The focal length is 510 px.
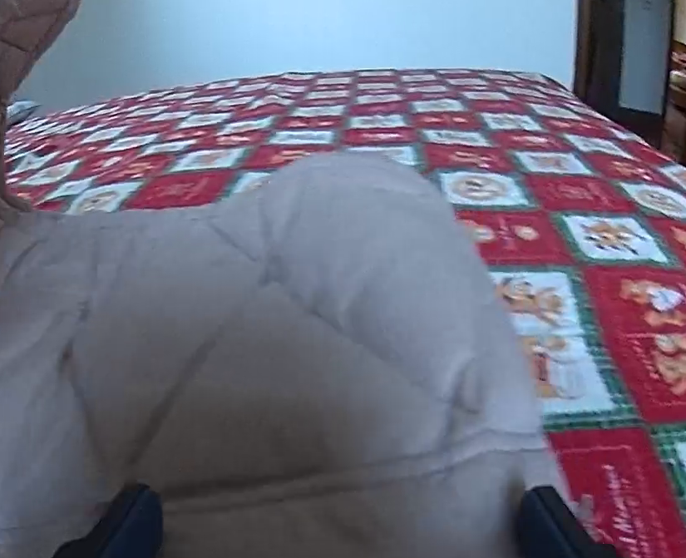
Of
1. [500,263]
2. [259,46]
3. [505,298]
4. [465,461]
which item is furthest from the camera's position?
[259,46]

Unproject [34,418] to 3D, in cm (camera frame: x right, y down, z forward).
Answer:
(-10.3, 4.3, 14.3)

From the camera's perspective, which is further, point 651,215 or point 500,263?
point 651,215

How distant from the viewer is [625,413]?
216 millimetres

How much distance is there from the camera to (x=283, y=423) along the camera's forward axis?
13.8 centimetres

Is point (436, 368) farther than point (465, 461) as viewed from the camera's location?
Yes

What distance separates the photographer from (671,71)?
3.397m

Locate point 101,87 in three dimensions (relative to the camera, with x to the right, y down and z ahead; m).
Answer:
(-1.152, -0.970, 2.168)

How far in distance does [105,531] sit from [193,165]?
1.740ft

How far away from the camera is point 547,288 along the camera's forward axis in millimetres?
317

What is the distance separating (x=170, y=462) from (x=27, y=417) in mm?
60

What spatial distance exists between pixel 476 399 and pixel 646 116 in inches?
178.89

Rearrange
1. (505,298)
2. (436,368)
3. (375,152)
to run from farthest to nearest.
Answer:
(375,152) > (505,298) > (436,368)

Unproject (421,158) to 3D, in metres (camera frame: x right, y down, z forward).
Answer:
(0.085, -0.134, 0.548)

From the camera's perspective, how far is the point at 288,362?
6.18 inches

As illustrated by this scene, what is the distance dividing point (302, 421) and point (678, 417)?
195 millimetres

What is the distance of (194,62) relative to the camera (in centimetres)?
213.7

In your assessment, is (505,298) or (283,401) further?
(505,298)

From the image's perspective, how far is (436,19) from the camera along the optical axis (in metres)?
2.034

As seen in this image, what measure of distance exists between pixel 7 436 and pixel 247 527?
9.1 centimetres

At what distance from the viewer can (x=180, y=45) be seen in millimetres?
2092

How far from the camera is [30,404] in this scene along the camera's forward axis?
0.146m

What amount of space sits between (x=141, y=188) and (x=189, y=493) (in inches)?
18.32
